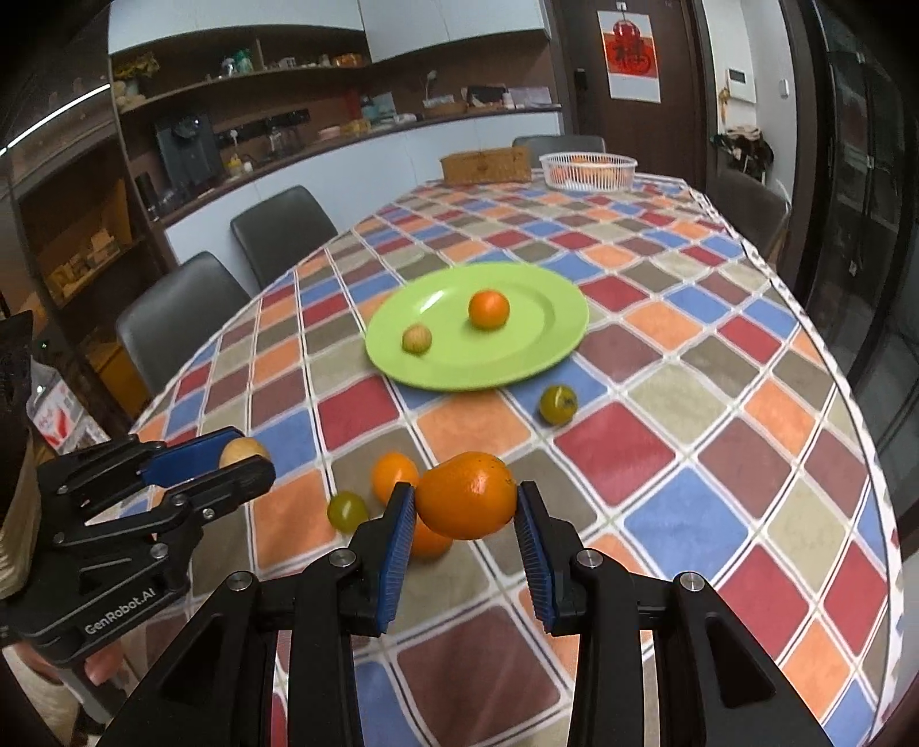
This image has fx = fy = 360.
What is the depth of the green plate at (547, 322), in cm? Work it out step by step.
Actual size: about 21.4 cm
Edges: (365, 342), (588, 310)
Apparent size = sqrt((588 - 365)^2 + (342 - 310)^2) = 225 px
Distance = focal length * actual size / apparent size = 360 * 21.4 / 225 = 34.2 cm
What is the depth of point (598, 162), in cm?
79.9
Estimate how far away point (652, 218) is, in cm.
54.2
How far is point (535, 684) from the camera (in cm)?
13.1
